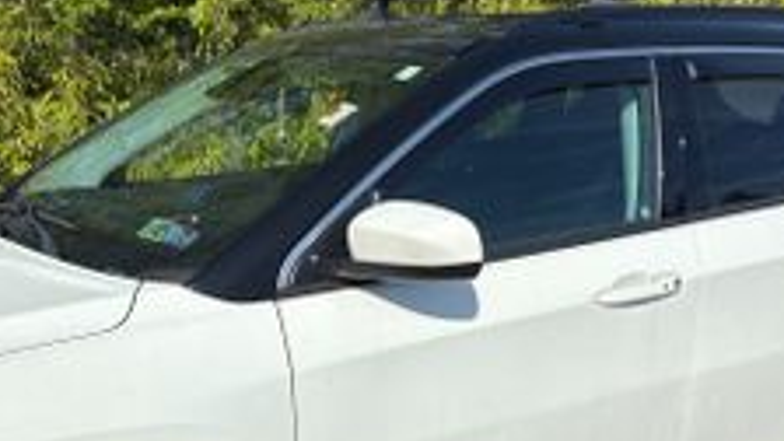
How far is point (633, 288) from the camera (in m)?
2.346
